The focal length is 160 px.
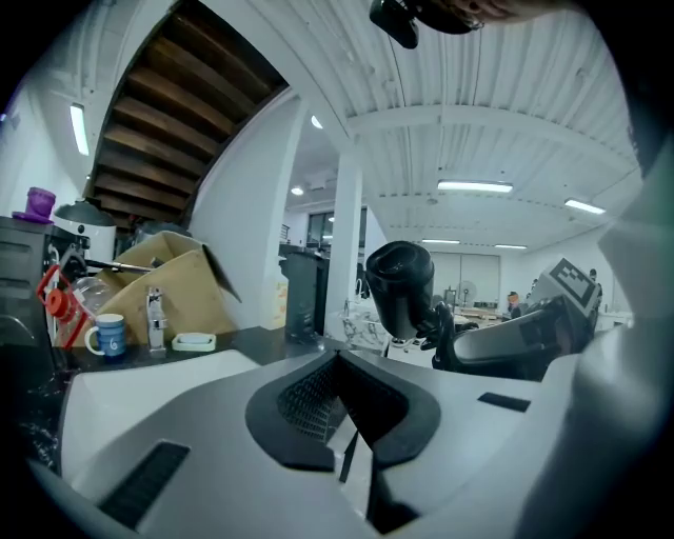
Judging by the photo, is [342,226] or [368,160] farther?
[368,160]

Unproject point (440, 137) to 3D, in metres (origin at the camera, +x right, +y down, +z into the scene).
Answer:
(1.208, -1.536, 1.302)

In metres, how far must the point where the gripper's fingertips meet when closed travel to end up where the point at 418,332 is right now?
0.105

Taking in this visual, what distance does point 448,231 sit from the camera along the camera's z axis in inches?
148.90

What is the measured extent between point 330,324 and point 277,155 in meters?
1.348

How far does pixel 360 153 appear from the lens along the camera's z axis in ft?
5.692

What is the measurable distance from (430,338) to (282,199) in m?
1.109

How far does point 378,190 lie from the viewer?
2.776 meters

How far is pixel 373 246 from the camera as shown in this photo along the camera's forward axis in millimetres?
4994

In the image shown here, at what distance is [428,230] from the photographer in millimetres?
4014

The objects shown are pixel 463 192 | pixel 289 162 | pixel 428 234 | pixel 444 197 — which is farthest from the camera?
pixel 428 234

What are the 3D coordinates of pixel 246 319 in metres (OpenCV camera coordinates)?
(-0.592, 0.327, 0.964)

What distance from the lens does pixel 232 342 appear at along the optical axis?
0.437m

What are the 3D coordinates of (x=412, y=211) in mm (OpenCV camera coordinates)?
(1785, -1392, 3357)

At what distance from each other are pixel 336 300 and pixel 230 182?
1.594m

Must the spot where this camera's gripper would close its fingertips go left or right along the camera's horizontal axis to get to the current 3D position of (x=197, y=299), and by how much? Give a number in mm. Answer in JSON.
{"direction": "left", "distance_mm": 430}

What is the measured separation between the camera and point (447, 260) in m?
4.337

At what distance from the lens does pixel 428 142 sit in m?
1.503

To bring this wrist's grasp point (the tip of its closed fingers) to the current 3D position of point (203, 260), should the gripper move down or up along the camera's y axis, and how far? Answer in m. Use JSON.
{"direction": "up", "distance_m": 0.084}

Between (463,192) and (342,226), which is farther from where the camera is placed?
(463,192)

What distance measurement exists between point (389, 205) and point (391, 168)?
1163 mm

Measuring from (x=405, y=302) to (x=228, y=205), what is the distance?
1622mm

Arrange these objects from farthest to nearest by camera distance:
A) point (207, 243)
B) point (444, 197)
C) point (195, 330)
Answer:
point (444, 197) > point (207, 243) > point (195, 330)

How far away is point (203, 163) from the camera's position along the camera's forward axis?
1.245 meters

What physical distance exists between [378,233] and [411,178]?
263.4 centimetres

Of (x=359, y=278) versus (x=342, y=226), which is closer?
(x=342, y=226)

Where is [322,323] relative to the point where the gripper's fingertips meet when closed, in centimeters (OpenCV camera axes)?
(-14.6, 52.8, 158.1)
